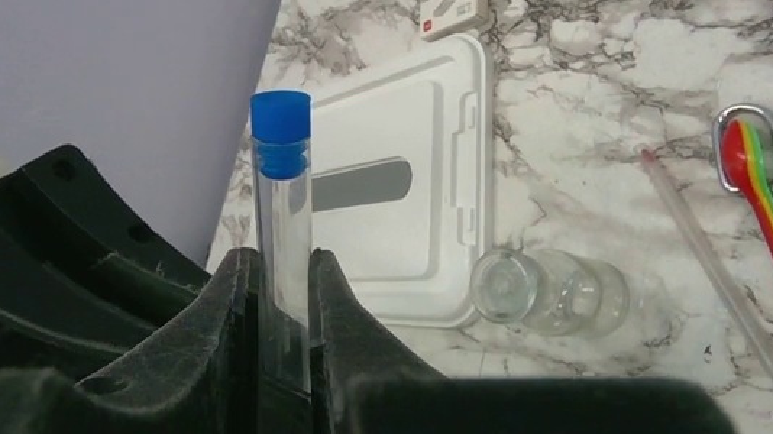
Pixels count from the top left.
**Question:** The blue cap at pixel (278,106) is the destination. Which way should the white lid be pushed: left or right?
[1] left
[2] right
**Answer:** [1]

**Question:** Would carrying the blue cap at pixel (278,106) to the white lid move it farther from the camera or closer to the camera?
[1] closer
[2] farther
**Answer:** [2]

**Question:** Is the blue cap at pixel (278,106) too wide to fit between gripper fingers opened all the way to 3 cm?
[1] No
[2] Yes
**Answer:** [1]

